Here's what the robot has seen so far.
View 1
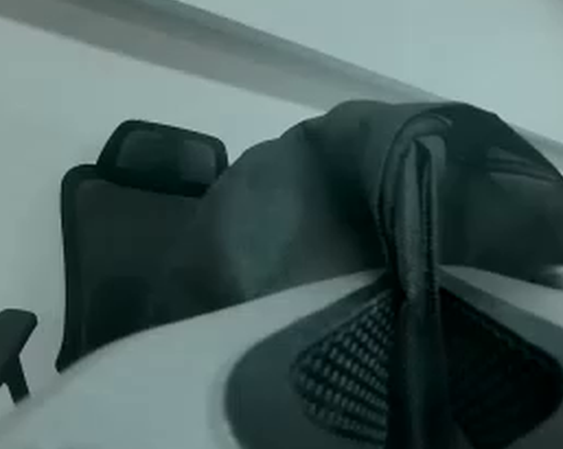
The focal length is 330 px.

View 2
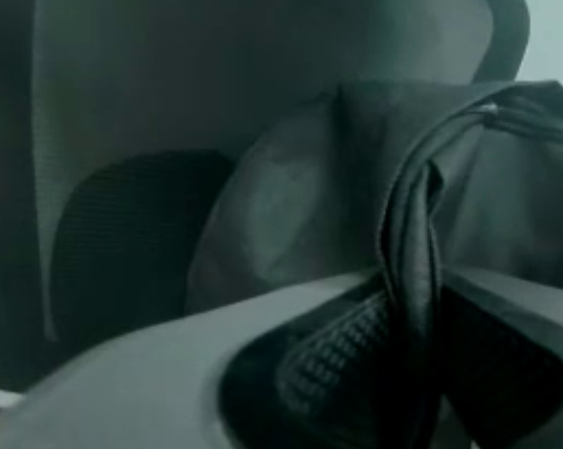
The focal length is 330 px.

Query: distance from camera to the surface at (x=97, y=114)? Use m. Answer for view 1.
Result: The depth is 0.958 m.
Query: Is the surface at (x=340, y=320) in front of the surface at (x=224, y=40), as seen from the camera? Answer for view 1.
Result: yes
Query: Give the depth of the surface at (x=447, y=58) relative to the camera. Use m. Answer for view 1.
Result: Around 1.090 m.
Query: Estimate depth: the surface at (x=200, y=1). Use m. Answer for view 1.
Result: Its depth is about 0.803 m.
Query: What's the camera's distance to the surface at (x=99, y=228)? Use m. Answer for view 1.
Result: Roughly 0.962 m from the viewpoint.
